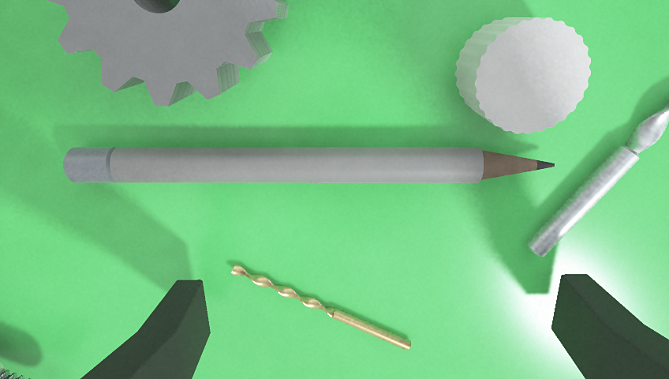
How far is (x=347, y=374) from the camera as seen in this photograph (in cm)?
14.2

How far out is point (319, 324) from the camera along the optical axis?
13.5cm

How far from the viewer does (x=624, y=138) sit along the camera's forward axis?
0.371 ft

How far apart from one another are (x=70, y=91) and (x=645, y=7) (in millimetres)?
139

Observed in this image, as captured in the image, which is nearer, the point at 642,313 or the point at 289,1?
the point at 289,1

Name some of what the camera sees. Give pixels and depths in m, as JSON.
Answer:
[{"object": "cap", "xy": [524, 73], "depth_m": 0.091}, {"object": "pen", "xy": [292, 165], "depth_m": 0.108}]

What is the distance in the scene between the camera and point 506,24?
0.303ft

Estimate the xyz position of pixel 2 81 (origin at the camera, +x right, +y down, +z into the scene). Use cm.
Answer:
(-8.2, -2.7, 11.0)

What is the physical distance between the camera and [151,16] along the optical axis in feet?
0.281

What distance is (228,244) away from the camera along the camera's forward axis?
126 millimetres

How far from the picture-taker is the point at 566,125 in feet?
0.368

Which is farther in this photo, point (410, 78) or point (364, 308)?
point (364, 308)

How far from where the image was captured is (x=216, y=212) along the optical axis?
12.2cm

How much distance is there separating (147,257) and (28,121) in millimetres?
47

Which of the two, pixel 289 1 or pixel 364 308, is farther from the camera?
pixel 364 308

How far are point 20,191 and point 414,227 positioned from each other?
0.108m

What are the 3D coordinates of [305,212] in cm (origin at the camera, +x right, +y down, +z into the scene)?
(-0.8, 0.6, 12.2)

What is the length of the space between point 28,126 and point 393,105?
9.3cm
